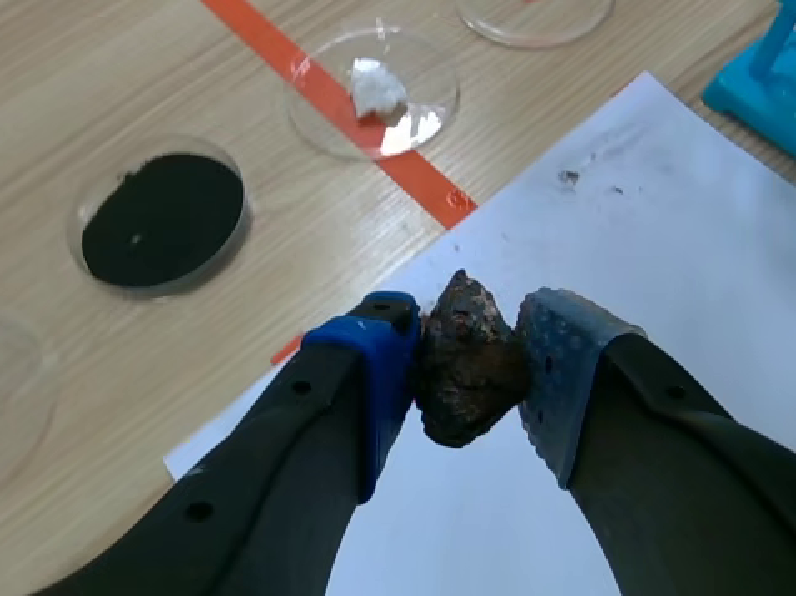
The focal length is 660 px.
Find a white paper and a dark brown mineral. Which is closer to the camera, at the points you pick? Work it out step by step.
White paper: at (670, 243), depth ≈ 29.8 cm
Dark brown mineral: at (467, 382), depth ≈ 13.9 cm
Depths: 13.9 < 29.8
Closer: dark brown mineral
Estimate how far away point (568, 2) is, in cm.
36.6
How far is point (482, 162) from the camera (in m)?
0.325
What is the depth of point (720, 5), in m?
0.357
